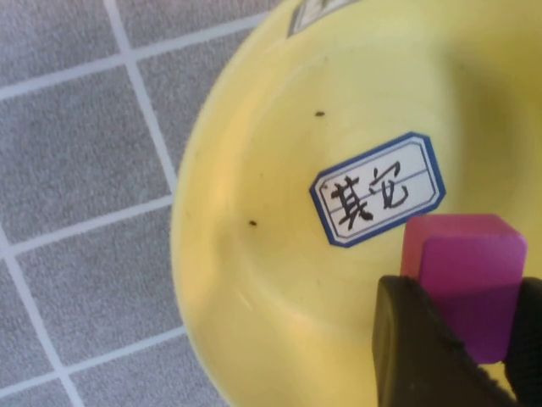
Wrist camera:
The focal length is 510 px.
Estimate how far the spot at <458, 225> lies from the spot at <384, 351> in the physical scene. Report lengths in inches.
1.2 inches or so.
What's the z-distance of the spot at <284, 225> from the camera in inches?
Approximately 5.8 inches.
Compute the depth of the spot at <366, 115> in camera coordinates. Report lengths in inches.
Its depth is about 5.7 inches.
How much distance separates the camera from the spot at <458, 225> in inches?
Estimated at 4.4 inches.
Please report the distance between the lens and the spot at <359, 304>. Report lengths in inches.
6.2 inches or so.
Depth estimate for the spot at <384, 351>, please. Report lengths in inches.
Maybe 4.2 inches.
